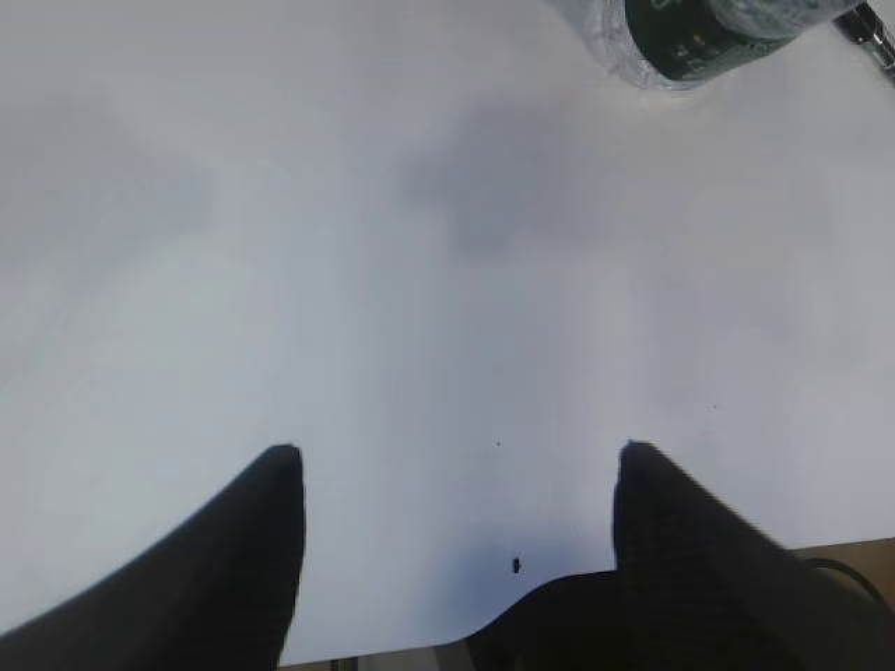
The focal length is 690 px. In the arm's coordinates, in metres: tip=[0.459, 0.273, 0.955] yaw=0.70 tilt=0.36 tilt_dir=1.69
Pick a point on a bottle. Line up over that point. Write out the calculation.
Bottle: at (669, 45)
Going straight down, the gripper lands at: (374, 363)
Offset right in the picture ~ 0.104 m
Offset up in the picture ~ 0.120 m
Picture right, in the arm's axes = (cos(yaw), sin(yaw)) = (cos(0.70), sin(0.70)) = (0.765, 0.644)
Picture up, in the arm's axes = (-sin(yaw), cos(yaw)) = (-0.644, 0.765)
Move = offset right * picture right + offset up * picture up = 0.104 * (0.765, 0.644) + 0.120 * (-0.644, 0.765) = (0.002, 0.159) m
New position = tip + move = (0.459, 0.273) + (0.002, 0.159) = (0.461, 0.432) m
Length of the move = sqrt(0.002**2 + 0.159**2) = 0.159 m
Lined up to begin with (within 0.02 m)? 0.159 >= 0.02, so no
